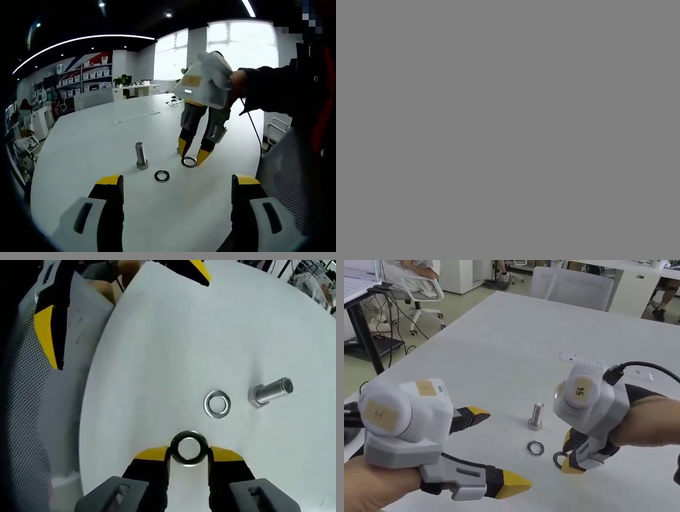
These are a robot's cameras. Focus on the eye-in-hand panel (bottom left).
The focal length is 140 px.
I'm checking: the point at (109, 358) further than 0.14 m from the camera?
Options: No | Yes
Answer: Yes
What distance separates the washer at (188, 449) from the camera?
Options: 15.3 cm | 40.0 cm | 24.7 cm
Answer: 15.3 cm
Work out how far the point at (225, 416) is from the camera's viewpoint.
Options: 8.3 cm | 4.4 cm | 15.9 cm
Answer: 15.9 cm
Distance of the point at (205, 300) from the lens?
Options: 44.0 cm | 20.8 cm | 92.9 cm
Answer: 20.8 cm
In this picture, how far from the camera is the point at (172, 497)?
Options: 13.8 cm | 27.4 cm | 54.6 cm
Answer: 13.8 cm
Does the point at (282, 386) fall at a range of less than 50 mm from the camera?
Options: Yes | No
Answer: No
